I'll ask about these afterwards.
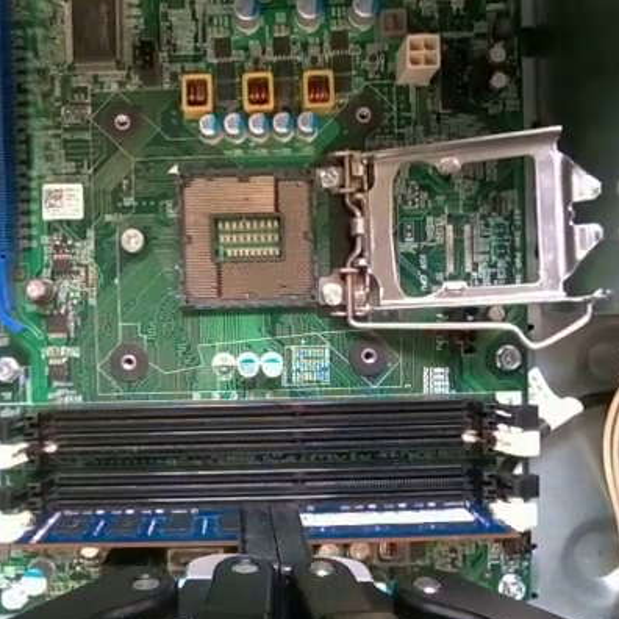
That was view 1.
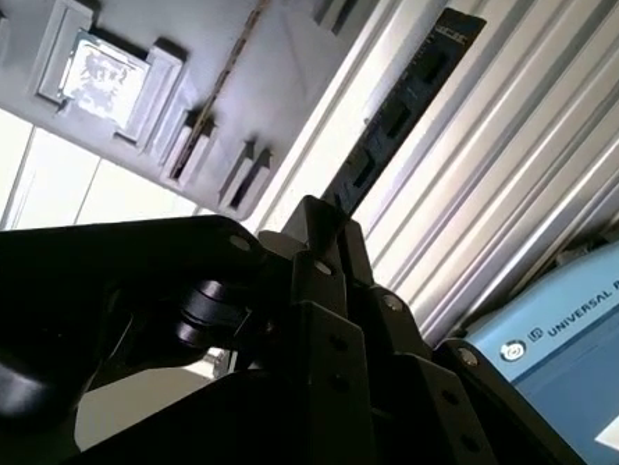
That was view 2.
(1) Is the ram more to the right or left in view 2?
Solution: right
